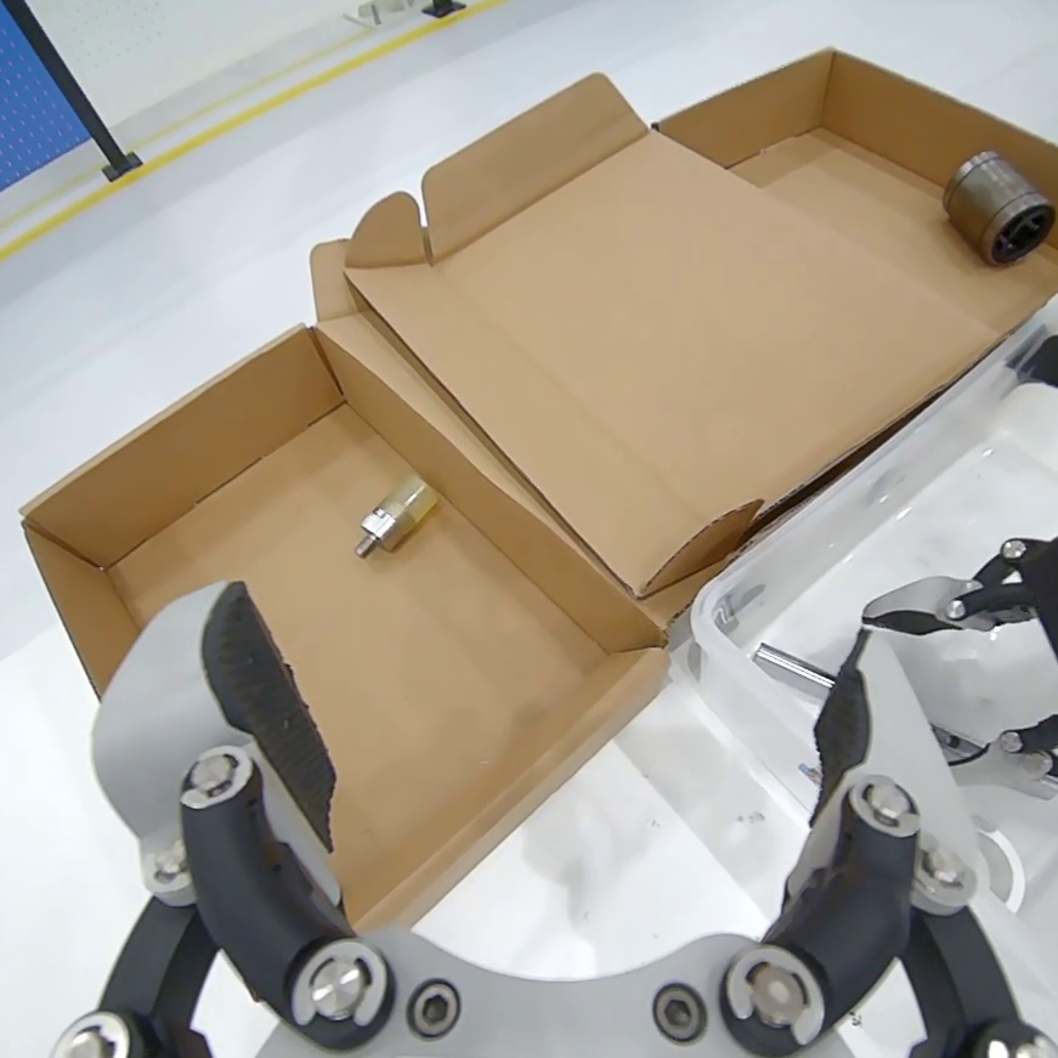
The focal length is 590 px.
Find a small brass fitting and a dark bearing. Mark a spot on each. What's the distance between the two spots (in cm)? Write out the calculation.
Small brass fitting: pixel (396, 515), depth ~ 35.2 cm
Dark bearing: pixel (997, 210), depth ~ 39.8 cm
Difference across the image ~ 48.0 cm
Depth difference = 39.8 - 35.2 = 4.6 cm
Total distance = sqrt(difference across the image**2 + depth difference**2) = sqrt(48.0**2 + 4.6**2) = 48.2 cm
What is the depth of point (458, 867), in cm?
24.3
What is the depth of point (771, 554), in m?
0.25
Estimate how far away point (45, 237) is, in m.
1.87
